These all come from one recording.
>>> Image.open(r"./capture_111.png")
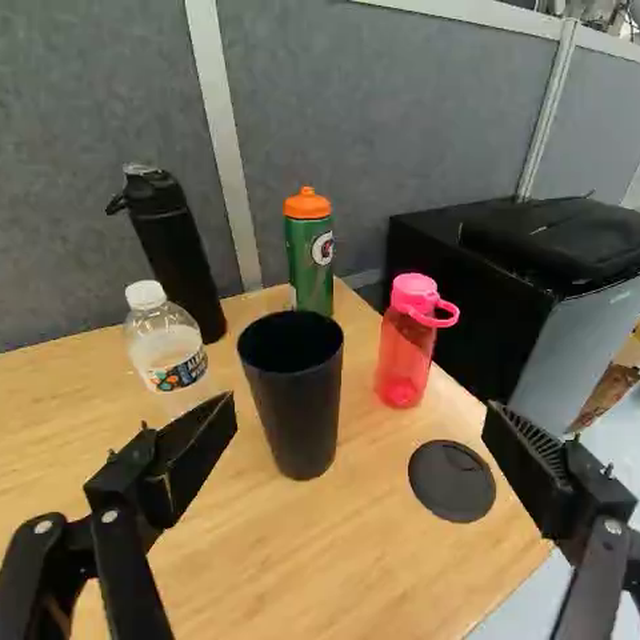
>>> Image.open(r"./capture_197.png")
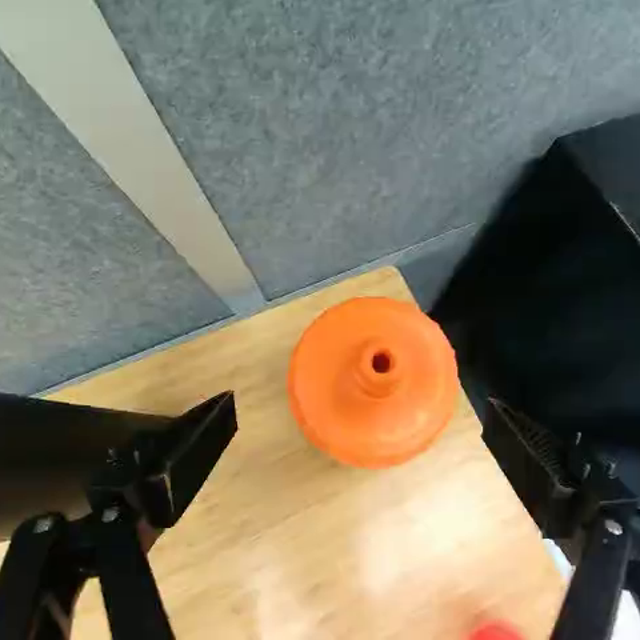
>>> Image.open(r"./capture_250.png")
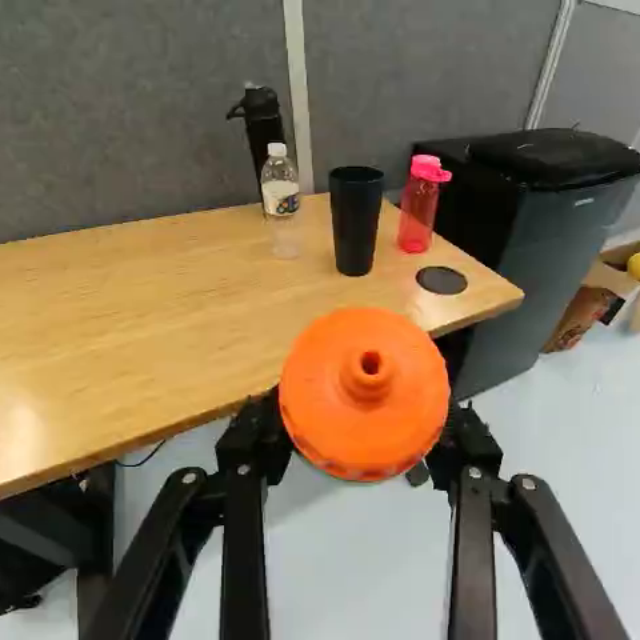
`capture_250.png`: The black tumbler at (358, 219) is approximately 2.9 inches in width.
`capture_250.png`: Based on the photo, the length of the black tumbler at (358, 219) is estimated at 7.1 inches.
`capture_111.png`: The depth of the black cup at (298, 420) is 10.7 inches.
